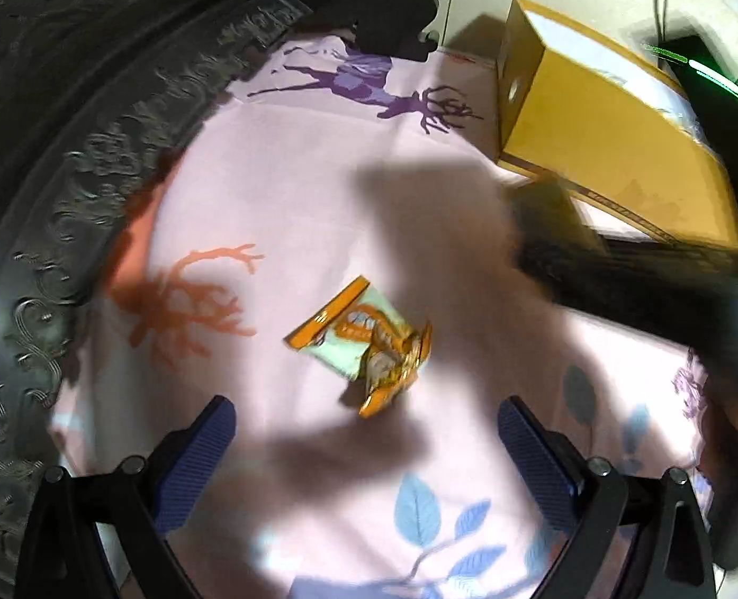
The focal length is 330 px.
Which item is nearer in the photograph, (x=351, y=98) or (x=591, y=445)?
(x=591, y=445)

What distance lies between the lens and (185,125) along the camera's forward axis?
0.177 meters

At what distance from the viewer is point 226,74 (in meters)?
0.199

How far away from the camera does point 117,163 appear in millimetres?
142

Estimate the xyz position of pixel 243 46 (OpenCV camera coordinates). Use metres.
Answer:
(-0.111, -0.228, 0.210)

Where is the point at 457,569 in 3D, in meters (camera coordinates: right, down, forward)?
(0.052, 0.155, 0.134)

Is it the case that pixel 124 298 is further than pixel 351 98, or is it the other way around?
pixel 351 98

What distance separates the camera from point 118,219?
14.5cm

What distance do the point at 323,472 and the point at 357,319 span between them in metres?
0.085

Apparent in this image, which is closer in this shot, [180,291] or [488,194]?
[180,291]

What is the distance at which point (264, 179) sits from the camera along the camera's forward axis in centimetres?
22.9

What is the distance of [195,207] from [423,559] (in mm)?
273

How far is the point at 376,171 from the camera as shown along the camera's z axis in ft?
0.776

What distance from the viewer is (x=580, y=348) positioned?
0.190 meters

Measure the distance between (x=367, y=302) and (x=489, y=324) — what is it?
0.256ft

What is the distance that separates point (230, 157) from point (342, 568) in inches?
11.89

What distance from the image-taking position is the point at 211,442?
88 millimetres

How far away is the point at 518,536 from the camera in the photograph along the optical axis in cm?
14.1

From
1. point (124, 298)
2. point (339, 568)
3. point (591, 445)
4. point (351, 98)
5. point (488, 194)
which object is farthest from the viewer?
point (351, 98)

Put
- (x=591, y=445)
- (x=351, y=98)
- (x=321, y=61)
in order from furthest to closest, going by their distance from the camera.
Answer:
(x=321, y=61)
(x=351, y=98)
(x=591, y=445)

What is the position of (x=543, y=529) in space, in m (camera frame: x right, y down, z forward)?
(0.109, 0.142, 0.142)

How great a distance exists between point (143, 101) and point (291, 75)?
0.639ft

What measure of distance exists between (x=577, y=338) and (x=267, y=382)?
0.204 metres
